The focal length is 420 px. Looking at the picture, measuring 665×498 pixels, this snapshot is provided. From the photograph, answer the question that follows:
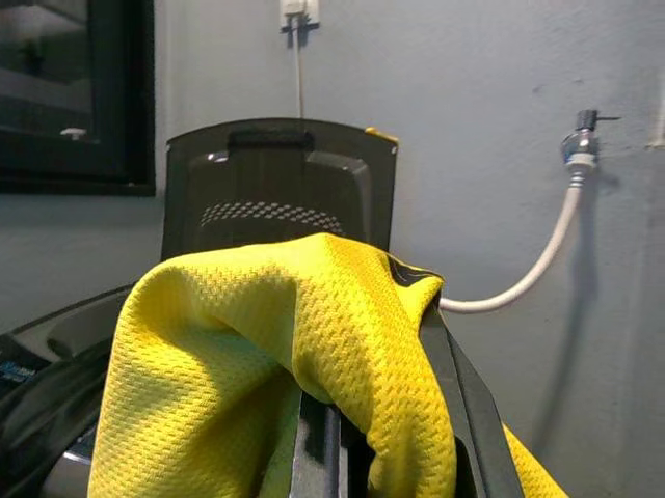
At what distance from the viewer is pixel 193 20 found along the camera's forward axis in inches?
35.70

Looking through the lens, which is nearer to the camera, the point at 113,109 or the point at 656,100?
the point at 656,100

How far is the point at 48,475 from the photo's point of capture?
0.326m

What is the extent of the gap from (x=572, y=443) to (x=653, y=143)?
50.2cm

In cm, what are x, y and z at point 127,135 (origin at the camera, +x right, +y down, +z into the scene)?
(-44.2, -23.2, 90.0)

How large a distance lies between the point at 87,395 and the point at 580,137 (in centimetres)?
73.1

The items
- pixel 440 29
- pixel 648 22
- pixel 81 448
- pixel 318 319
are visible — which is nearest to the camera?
pixel 318 319

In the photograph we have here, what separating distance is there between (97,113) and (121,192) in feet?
0.544

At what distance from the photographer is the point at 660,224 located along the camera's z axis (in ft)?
2.084

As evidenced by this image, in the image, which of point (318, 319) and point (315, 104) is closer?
point (318, 319)

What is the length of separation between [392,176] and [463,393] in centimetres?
56.9

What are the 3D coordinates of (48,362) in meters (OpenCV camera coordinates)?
(-0.345, 0.146, 0.507)

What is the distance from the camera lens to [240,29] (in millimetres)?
871

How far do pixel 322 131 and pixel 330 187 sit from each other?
0.087 m

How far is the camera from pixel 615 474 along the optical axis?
0.683 m

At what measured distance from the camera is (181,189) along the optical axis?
0.758m

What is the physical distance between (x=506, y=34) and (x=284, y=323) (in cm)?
78.7

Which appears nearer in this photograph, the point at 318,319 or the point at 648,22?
the point at 318,319

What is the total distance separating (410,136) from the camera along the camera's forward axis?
30.33 inches

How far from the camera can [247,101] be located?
34.68 inches

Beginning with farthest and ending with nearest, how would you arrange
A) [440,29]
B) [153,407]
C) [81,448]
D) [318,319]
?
[440,29]
[81,448]
[153,407]
[318,319]

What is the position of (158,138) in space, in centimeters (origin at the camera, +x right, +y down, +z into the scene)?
(-38.6, -23.2, 92.8)

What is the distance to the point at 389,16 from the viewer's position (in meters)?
0.767
